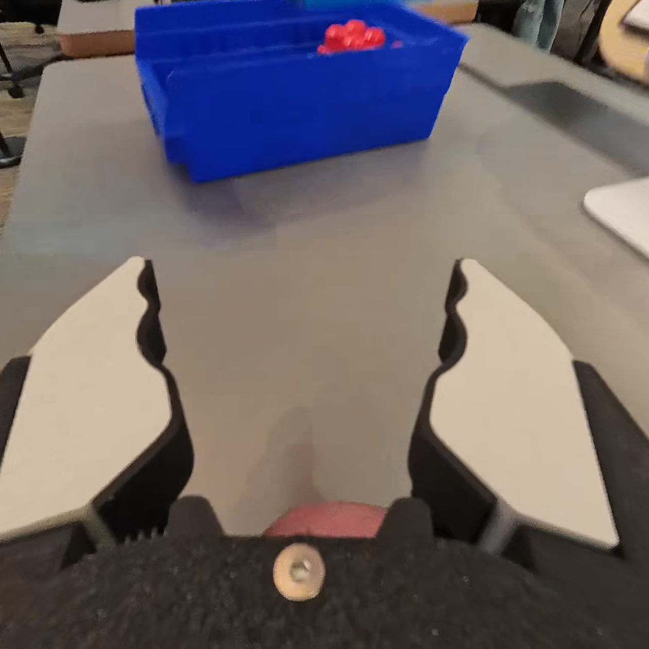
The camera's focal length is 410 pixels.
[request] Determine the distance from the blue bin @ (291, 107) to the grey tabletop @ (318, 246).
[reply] roughly 132 mm
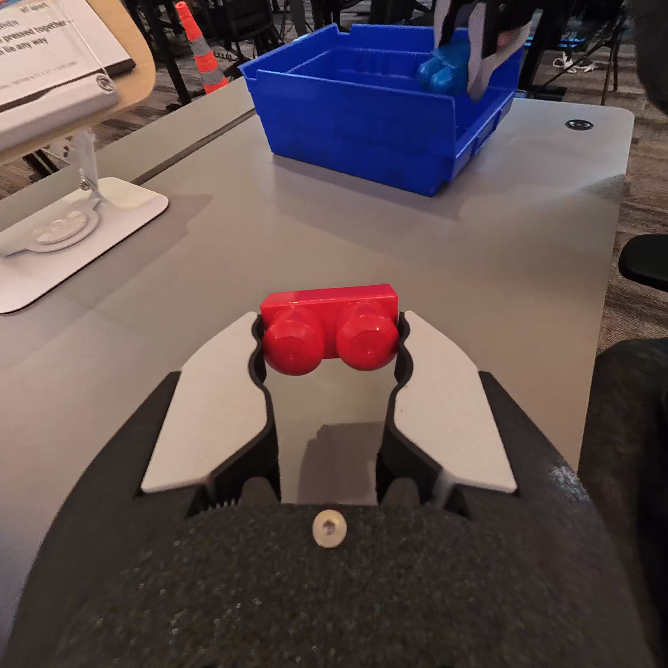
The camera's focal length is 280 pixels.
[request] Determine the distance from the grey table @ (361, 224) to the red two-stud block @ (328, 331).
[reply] roughly 234 mm
